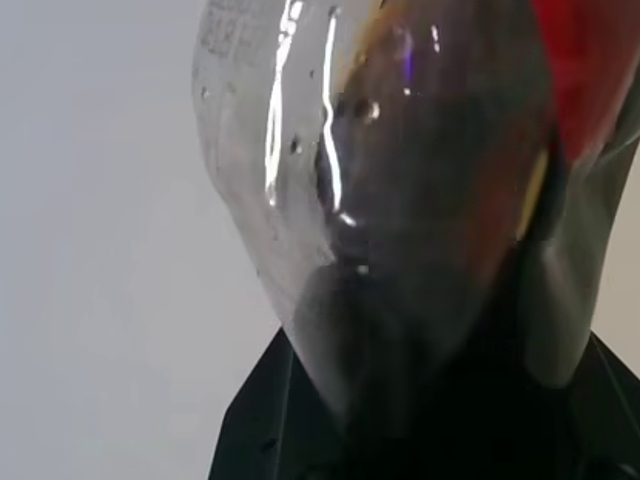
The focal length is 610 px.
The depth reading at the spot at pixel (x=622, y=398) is 70 mm.
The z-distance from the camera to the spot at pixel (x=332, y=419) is 68 mm.
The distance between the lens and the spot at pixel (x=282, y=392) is 72 mm.
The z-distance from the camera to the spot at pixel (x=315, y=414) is 68 mm.
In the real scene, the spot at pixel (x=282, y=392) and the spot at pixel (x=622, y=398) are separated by 39 mm, point to point.
